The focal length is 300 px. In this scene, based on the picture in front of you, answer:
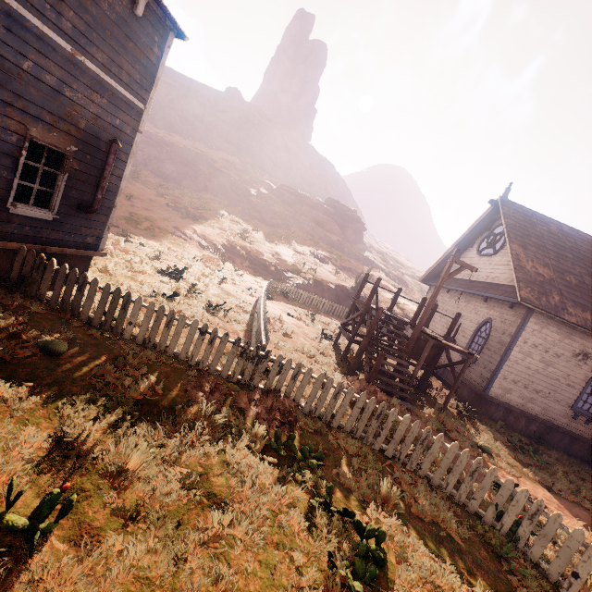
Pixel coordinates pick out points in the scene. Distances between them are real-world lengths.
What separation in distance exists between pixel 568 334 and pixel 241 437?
13724 millimetres

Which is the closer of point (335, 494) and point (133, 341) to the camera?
point (335, 494)

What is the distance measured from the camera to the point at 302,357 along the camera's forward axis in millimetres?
10266

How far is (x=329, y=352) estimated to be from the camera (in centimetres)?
1198

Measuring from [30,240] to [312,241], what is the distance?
112ft

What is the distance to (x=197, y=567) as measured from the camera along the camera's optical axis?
291 centimetres

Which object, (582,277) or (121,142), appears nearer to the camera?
(121,142)

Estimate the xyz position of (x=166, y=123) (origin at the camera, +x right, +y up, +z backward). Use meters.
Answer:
(-23.16, 30.74, -52.75)

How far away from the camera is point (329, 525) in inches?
158

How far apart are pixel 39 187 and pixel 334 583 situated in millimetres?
8596

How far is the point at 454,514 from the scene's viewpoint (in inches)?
214

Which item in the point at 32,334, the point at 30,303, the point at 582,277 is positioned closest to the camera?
the point at 32,334

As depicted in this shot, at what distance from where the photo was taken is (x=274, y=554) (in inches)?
131

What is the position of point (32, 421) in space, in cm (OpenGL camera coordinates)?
(-346, -165, -389)

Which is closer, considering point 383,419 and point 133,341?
point 133,341

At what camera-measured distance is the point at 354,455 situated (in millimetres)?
6020

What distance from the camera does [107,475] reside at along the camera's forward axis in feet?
11.9

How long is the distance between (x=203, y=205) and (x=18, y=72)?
31.0 metres

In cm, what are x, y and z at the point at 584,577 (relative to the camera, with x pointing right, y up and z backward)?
(441, -431, -453)

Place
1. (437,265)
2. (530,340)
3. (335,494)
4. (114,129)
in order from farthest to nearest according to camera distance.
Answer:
(437,265)
(530,340)
(114,129)
(335,494)

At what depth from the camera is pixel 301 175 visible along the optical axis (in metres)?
68.6

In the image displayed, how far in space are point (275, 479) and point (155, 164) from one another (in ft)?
150

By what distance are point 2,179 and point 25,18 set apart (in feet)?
9.01
